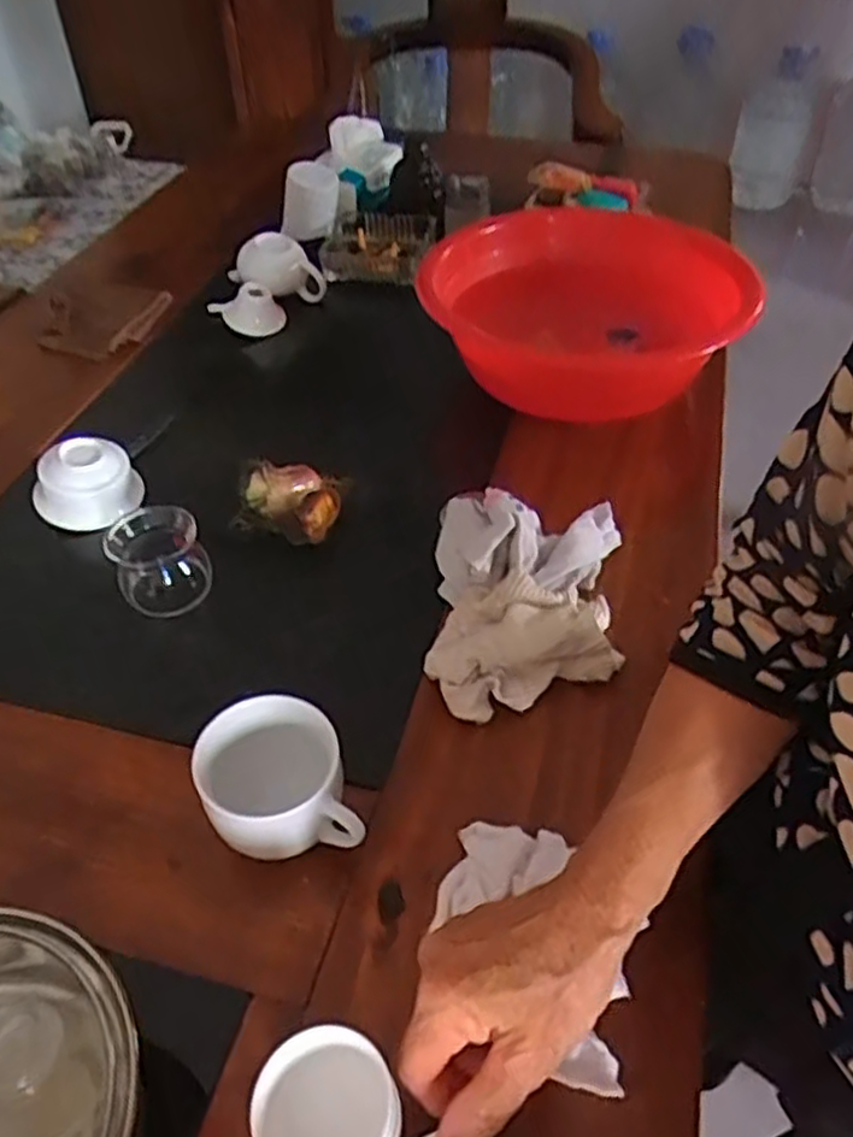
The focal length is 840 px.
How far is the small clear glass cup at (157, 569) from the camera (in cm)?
61.1
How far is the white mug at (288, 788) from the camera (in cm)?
46.1
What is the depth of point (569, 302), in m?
0.770
